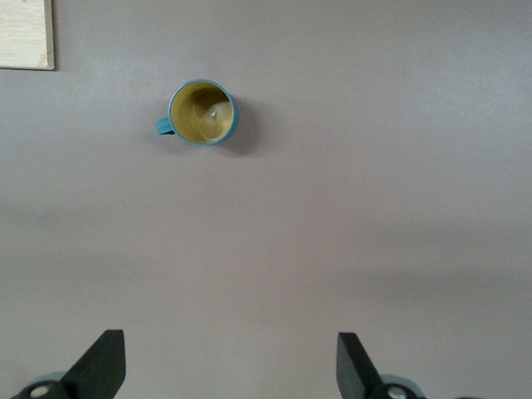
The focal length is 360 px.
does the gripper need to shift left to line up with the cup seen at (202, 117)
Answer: yes
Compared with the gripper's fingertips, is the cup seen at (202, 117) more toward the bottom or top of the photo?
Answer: top
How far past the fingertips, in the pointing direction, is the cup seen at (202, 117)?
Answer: approx. 40 centimeters
